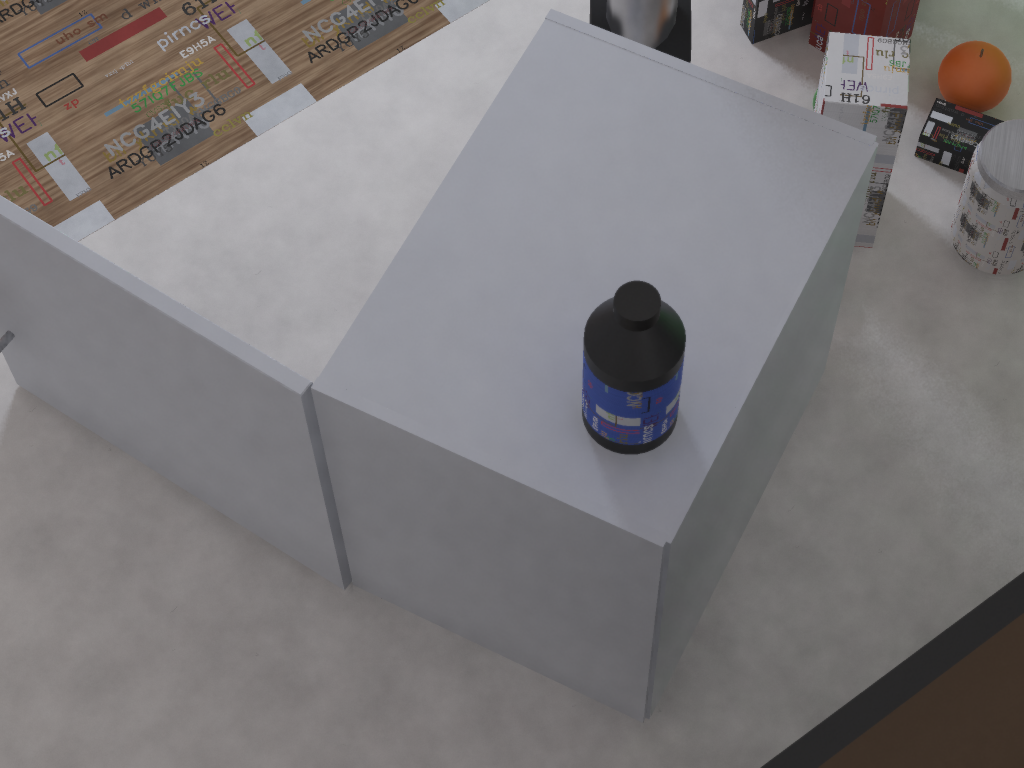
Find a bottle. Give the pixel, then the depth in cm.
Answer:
(632, 370), 132.0 cm

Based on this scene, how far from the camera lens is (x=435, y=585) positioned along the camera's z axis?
1655mm

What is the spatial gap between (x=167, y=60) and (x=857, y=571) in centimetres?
146.7

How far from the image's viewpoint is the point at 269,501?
1675 mm

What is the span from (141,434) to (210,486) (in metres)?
0.073

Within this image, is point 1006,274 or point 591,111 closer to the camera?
point 591,111

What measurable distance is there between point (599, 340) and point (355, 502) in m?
0.338

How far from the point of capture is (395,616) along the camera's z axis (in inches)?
68.37

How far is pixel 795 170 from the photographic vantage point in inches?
60.08

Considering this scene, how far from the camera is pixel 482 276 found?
1.486 meters

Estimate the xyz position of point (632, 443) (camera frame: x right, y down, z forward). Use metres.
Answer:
(0.082, 0.040, 1.400)

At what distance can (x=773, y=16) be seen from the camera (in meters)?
1.994

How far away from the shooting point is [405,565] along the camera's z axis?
1650mm

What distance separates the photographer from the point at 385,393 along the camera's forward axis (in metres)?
1.441

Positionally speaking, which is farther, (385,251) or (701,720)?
(385,251)

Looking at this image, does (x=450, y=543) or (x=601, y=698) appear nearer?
(x=450, y=543)

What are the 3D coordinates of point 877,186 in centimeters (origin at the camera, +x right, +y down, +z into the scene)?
(32.3, -17.4, 181.7)

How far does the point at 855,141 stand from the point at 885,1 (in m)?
0.403
